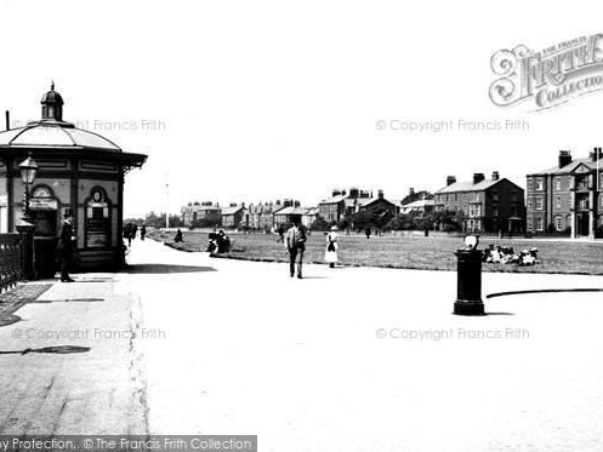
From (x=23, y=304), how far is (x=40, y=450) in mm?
9485

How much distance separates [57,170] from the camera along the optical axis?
21875mm

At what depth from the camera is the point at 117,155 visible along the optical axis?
2279 cm

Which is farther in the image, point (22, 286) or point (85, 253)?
point (85, 253)

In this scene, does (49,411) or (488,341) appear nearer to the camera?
(49,411)

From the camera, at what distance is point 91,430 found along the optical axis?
4757 millimetres

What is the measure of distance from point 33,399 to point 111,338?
10.7 feet

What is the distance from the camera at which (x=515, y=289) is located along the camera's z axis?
16.5 metres

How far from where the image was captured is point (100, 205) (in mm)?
22735

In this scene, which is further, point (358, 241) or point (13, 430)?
point (358, 241)

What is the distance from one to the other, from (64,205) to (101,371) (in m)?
16.2

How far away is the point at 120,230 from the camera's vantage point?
76.4 ft

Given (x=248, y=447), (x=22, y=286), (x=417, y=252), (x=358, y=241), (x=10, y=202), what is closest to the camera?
(x=248, y=447)

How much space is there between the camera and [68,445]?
445 centimetres

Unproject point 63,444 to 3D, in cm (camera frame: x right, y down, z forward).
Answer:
(-151, 139, 446)

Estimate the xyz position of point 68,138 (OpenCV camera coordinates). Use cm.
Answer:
(-742, -278, 2236)

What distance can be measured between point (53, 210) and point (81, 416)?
17.8m

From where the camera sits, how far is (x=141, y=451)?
4.34 metres

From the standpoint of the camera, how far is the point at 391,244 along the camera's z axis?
5755 cm

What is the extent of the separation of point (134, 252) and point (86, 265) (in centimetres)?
1787

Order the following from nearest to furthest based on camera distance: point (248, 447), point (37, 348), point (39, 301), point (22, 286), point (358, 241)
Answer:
point (248, 447)
point (37, 348)
point (39, 301)
point (22, 286)
point (358, 241)

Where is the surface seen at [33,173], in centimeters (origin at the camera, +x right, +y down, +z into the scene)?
(-737, -143, 1928)

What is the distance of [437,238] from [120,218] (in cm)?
5991
